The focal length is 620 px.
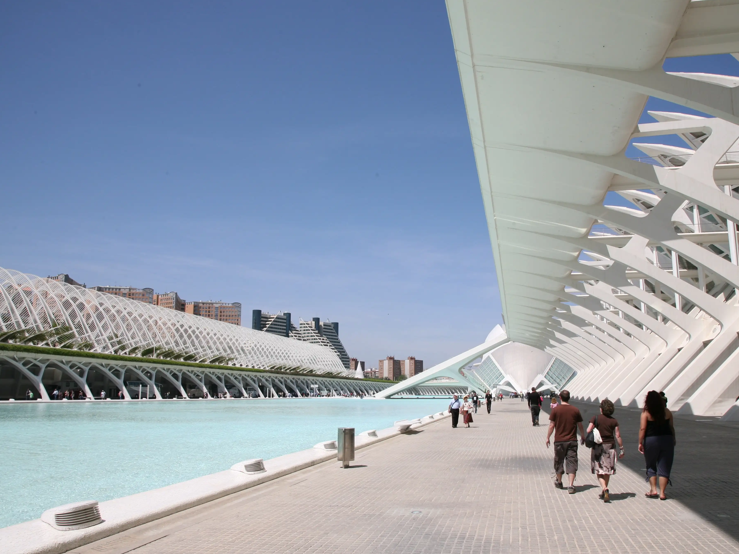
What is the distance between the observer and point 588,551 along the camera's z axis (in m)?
4.37

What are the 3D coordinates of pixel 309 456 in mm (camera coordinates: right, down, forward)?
(-994, 2980, 10262)

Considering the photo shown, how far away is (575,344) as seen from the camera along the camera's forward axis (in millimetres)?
46844

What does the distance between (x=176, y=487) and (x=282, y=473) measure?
174cm

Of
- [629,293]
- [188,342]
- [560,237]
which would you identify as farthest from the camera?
[188,342]

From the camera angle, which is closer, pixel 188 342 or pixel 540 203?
pixel 540 203

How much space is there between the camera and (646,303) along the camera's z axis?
83.7 ft

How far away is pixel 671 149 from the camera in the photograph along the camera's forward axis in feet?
61.3

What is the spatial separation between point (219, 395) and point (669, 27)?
65450mm

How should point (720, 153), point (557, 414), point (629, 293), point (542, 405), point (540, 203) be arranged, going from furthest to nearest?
point (542, 405) > point (629, 293) > point (540, 203) > point (720, 153) > point (557, 414)

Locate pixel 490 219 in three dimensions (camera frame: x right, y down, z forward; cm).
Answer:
(356, -169, 1818)

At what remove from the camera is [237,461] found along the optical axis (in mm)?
11914

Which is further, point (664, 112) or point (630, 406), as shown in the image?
point (630, 406)

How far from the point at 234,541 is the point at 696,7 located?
845cm

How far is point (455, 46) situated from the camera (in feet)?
29.3

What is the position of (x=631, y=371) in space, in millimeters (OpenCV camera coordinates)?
(13324, 4831, 31390)

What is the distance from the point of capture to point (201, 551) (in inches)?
178

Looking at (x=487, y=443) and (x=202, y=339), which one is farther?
(x=202, y=339)

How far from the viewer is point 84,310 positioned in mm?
52200

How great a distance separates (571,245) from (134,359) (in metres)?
40.9

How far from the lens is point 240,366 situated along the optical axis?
7237 centimetres

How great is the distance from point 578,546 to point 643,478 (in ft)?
12.4

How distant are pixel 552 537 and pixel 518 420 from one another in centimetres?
1814
